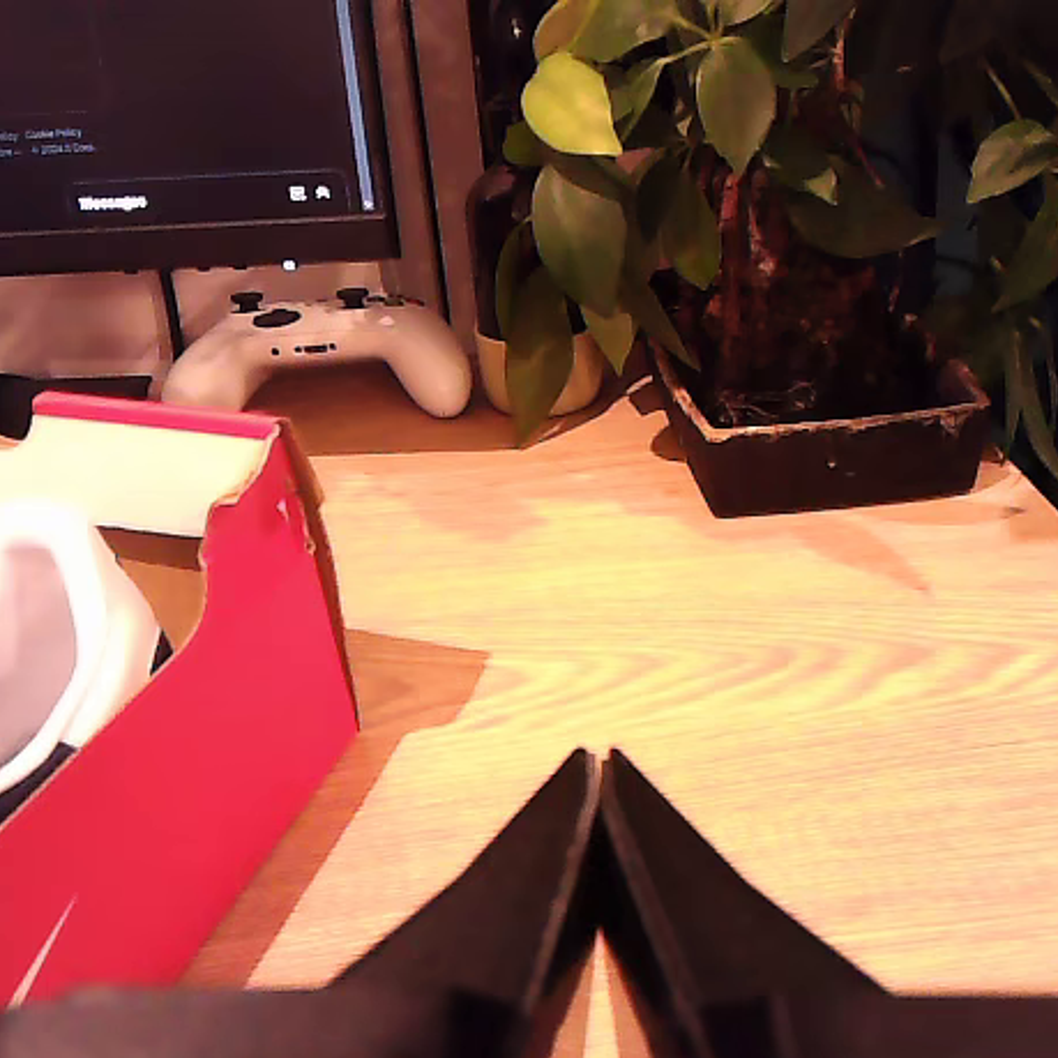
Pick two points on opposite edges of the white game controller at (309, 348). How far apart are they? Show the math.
Physical size: about 14.4 cm
Edges: (191, 345), (463, 354)
Size in the image = sqrt((463 - 191)^2 + (354 - 345)^2) = 272 px
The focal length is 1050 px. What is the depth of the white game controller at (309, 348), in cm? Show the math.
Distance from the camera = focal length * physical size / size in the image = 1050 * 14.4 / 272 = 55.6 cm
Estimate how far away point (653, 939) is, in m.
0.086
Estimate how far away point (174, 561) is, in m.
0.311
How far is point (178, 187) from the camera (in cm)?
42.0
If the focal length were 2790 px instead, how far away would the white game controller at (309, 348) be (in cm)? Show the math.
Distance from the camera = focal length * physical size / size in the image = 2790 * 14.4 / 272 = 147.7 cm
